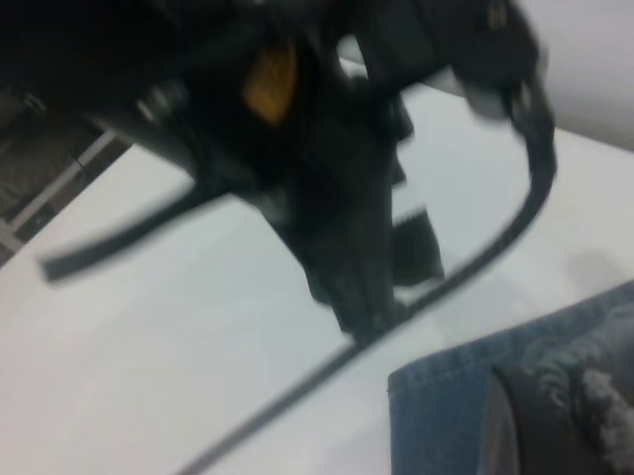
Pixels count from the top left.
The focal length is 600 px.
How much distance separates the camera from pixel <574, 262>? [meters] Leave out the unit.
0.430
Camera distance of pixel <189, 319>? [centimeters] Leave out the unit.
59.8
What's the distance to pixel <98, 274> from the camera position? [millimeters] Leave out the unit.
733
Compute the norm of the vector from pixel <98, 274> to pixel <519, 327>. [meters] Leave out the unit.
0.515
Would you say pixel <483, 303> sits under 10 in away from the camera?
No
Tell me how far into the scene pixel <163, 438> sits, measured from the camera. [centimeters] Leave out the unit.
51.9
